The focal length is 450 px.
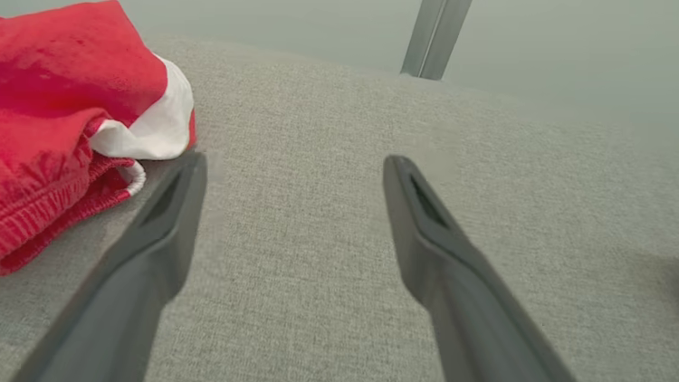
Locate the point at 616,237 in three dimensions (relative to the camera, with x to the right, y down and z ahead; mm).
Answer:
(173, 28, 302)

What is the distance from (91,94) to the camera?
0.199 meters

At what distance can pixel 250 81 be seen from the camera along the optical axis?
14.63 inches

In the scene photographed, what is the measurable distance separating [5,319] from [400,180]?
18.7 centimetres

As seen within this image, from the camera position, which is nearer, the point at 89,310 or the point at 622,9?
the point at 89,310

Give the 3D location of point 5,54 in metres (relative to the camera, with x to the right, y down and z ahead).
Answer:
(-0.139, -0.056, 0.162)

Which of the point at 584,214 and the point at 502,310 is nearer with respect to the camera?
the point at 502,310

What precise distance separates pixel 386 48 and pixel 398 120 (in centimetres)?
42.4

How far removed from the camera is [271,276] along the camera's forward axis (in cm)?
22.3

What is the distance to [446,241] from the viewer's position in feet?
0.274

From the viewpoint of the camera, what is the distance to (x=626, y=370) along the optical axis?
231mm

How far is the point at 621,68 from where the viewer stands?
0.750m

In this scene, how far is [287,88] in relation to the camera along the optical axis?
372 millimetres

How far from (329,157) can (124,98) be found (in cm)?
13.9

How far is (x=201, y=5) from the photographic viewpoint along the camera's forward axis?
2.287ft

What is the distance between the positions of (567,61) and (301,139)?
24.08 inches

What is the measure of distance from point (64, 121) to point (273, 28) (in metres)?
0.599

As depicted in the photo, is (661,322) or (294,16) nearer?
(661,322)

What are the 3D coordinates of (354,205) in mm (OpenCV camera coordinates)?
(9, 8, 272)

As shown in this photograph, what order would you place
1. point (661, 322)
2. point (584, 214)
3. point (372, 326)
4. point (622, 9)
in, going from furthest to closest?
point (622, 9), point (584, 214), point (661, 322), point (372, 326)

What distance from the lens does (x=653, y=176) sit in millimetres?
376

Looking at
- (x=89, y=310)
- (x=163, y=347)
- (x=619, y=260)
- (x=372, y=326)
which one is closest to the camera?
(x=89, y=310)

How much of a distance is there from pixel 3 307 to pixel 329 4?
0.640 m
